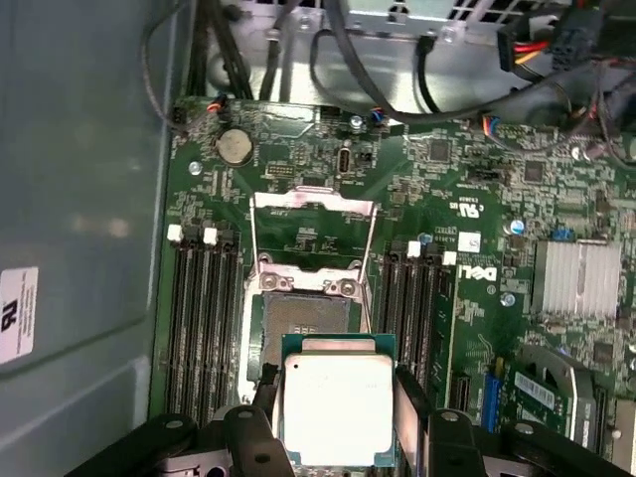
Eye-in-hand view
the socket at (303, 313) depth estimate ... 0.236 m
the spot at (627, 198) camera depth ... 0.238 m
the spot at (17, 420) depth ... 0.134 m
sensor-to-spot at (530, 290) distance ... 0.239 m
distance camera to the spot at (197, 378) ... 0.239 m
